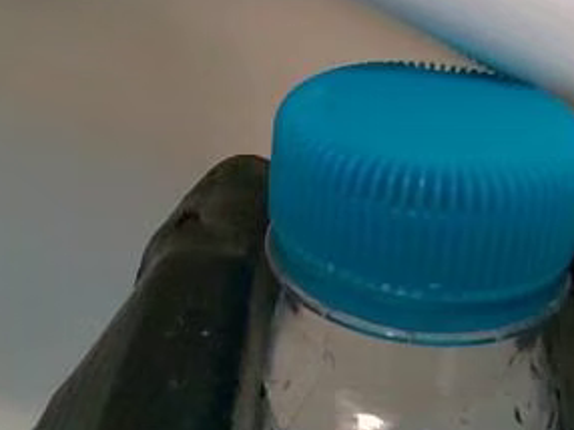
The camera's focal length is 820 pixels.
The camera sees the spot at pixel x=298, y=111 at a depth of 7.3 cm.
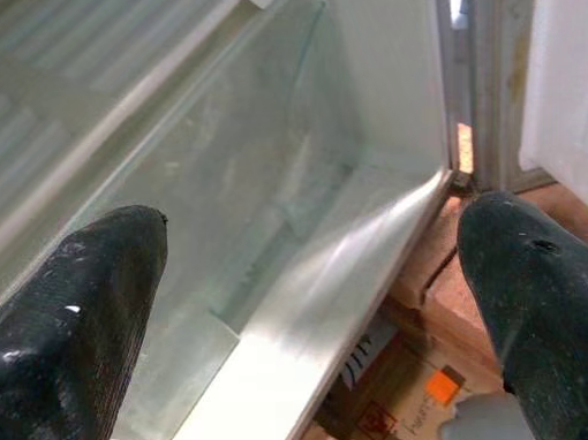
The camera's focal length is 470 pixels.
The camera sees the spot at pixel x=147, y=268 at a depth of 8.9 cm.
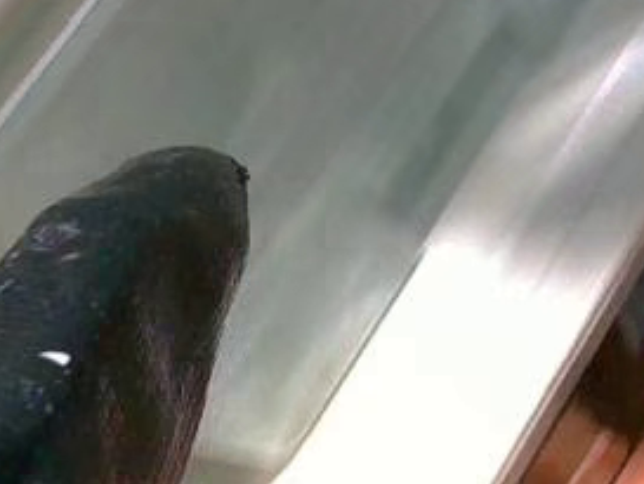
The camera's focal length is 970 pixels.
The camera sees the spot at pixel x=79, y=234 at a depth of 7.8 cm.
